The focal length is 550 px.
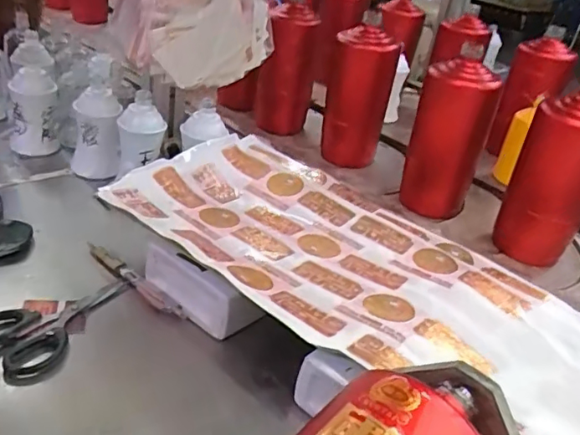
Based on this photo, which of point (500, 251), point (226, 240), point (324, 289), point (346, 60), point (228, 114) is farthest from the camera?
point (228, 114)

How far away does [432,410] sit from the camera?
0.236 meters

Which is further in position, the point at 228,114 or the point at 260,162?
the point at 228,114

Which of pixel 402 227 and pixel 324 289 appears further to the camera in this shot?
pixel 402 227

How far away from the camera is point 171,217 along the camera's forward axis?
1.666 ft

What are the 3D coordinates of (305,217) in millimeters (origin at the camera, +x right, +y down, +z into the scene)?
(16, 0, 560)

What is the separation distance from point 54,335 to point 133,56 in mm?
302

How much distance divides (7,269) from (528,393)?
1.454 ft

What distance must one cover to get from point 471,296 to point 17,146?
558 millimetres

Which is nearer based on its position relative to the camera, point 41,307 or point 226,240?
point 41,307

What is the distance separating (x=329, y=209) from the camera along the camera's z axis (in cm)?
57.2

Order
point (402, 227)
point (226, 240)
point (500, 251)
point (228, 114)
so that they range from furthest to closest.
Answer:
point (228, 114) > point (500, 251) > point (402, 227) > point (226, 240)

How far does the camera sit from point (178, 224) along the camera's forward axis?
50.0 centimetres

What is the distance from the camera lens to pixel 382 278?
1.578 feet

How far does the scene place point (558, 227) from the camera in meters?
0.589

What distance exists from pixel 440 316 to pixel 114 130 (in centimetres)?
41.7

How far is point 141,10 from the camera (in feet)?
1.755

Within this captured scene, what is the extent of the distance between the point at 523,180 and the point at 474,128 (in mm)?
80

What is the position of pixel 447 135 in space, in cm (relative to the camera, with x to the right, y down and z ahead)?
(17.7, -9.3, 62.2)

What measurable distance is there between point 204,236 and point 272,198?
108 millimetres

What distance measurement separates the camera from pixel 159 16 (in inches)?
21.25

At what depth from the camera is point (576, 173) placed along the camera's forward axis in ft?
1.838

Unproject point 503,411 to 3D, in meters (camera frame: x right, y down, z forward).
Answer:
(0.107, 0.097, 0.276)
